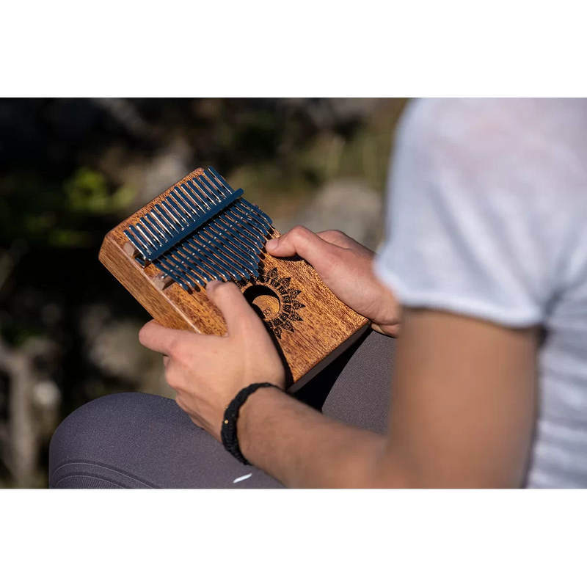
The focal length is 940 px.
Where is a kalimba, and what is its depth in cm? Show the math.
Location: (227, 253)
Edge pixels: (128, 218), (350, 341)
Size in the image = √((350 − 128)² + (341 − 218)²) = 254 px
True size ≈ 21.0 cm
Depth = focal length × true size ÷ size in the image = 940 × 21.0 ÷ 254 = 77.7 cm
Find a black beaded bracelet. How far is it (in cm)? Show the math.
Location: (234, 417)
Edge pixels: (228, 451), (253, 383)
Size in the image = √((253 − 228)² + (451 − 383)²) = 72 px
True size ≈ 5.1 cm
Depth = focal length × true size ÷ size in the image = 940 × 5.1 ÷ 72 = 66.6 cm
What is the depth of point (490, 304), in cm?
49.5
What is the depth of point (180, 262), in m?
0.754
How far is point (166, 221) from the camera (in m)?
0.774
